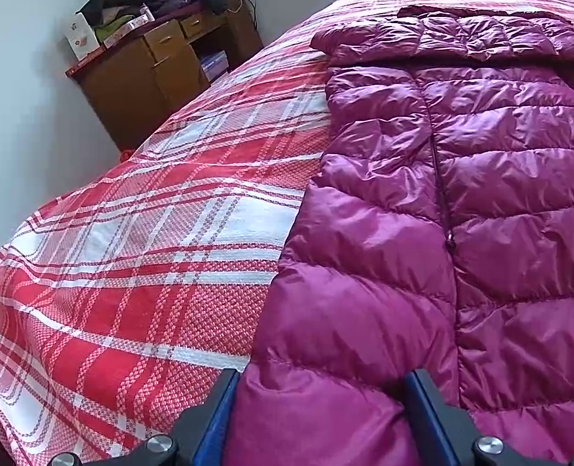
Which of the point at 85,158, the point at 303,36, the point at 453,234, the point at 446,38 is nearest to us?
the point at 453,234

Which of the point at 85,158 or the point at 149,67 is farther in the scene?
the point at 85,158

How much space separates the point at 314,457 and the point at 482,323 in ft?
0.29

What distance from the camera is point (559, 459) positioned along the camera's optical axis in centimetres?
7.3

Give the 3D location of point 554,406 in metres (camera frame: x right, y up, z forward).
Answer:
(0.100, -0.062, 0.089)

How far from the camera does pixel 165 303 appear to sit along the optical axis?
16.8 centimetres

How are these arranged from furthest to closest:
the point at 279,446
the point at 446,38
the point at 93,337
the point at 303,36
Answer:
1. the point at 303,36
2. the point at 446,38
3. the point at 93,337
4. the point at 279,446

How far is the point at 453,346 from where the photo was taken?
0.12 m

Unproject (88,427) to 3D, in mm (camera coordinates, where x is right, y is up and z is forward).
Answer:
(-103, -92, 133)

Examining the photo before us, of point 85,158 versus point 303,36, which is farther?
point 85,158

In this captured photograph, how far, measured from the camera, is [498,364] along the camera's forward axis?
110mm

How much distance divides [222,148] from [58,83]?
1.81 meters

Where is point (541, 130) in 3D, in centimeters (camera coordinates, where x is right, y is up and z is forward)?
(15.5, 7.2, 16.8)

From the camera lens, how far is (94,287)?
0.709 feet

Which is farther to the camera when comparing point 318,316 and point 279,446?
point 318,316

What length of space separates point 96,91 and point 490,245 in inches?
79.15

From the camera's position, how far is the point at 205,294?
160 millimetres

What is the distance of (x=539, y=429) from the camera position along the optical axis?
8.7 cm

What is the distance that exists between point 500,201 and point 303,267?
106 millimetres

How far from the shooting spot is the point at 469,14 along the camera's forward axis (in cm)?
34.8

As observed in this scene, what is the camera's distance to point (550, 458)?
7.5cm

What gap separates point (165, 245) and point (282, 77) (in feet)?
0.89
